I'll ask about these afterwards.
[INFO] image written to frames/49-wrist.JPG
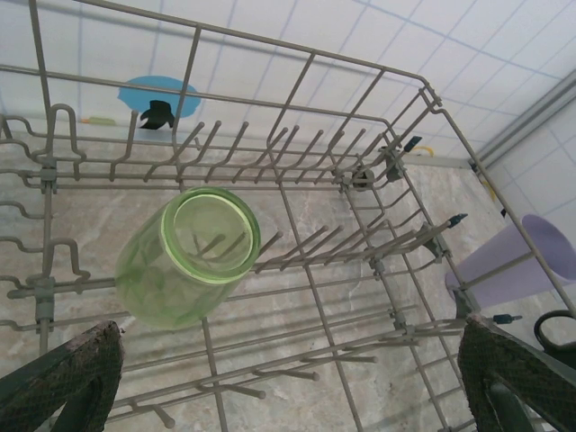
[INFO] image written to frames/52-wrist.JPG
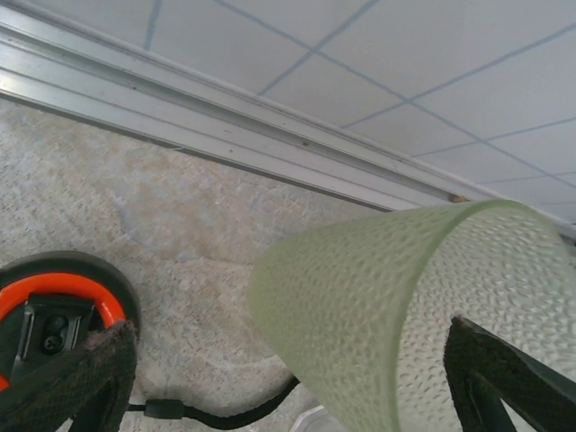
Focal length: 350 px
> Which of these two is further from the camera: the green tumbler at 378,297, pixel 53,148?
pixel 53,148
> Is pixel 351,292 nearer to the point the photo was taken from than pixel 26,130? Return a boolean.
True
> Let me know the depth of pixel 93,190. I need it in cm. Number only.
14.7
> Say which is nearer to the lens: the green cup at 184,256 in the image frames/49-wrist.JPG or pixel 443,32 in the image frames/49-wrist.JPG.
green cup at 184,256 in the image frames/49-wrist.JPG
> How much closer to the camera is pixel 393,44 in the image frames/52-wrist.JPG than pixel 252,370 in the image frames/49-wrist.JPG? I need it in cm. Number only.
15.1
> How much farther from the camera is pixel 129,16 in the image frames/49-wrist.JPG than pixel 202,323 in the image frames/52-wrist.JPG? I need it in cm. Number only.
15.9
